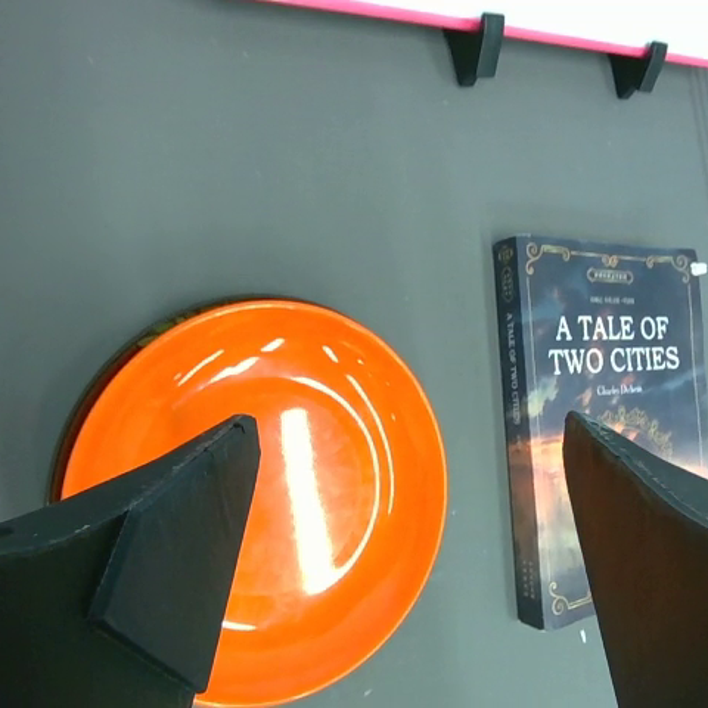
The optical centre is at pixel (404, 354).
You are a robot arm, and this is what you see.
Question: Express the location of the book relative to the camera as a 3D vector in cm, with the axes being x right, y down, z forward.
Answer: (11.3, -2.2, 33.4)

